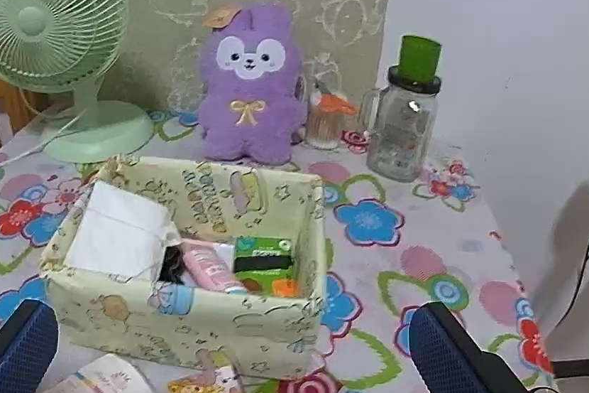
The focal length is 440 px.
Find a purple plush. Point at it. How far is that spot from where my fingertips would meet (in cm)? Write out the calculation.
Where the fingertips would meet: at (236, 302), depth ≈ 12.9 cm
Purple plush: at (246, 92), depth ≈ 56.0 cm
Forward = object depth − fingertip depth = 56.0 − 12.9 = 43.1 cm
Right of the fingertips ≈ 1.7 cm
Down from the fingertips ≈ -15.2 cm
Distance = √(forward² + right² + down²) = √(43.1² + 1.7² + (-15.2)²) = 45.7 cm
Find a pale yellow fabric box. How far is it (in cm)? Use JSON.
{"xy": [186, 328], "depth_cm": 28.5}
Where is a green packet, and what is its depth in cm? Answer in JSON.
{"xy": [263, 254], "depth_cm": 39.2}
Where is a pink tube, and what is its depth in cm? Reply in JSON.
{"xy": [210, 264], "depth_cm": 35.8}
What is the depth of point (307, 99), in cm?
62.5
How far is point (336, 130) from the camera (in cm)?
62.0
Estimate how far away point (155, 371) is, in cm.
32.4
